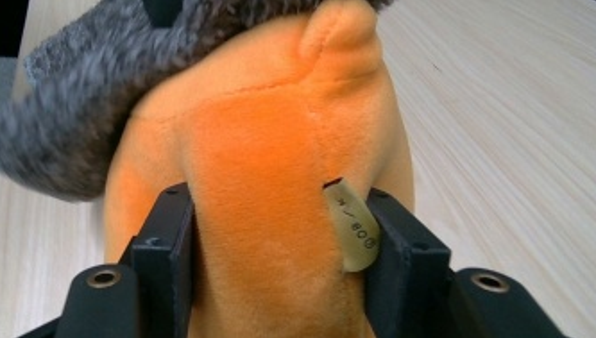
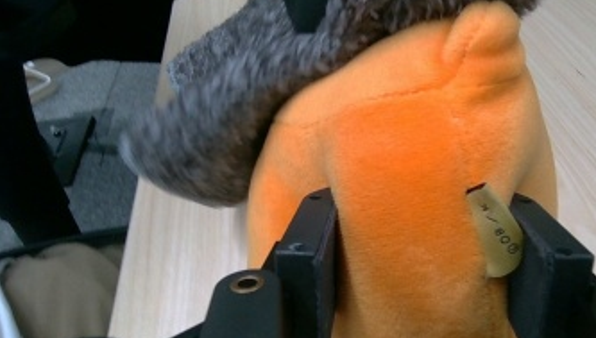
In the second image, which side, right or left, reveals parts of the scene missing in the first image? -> Left
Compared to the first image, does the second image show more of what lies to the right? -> No
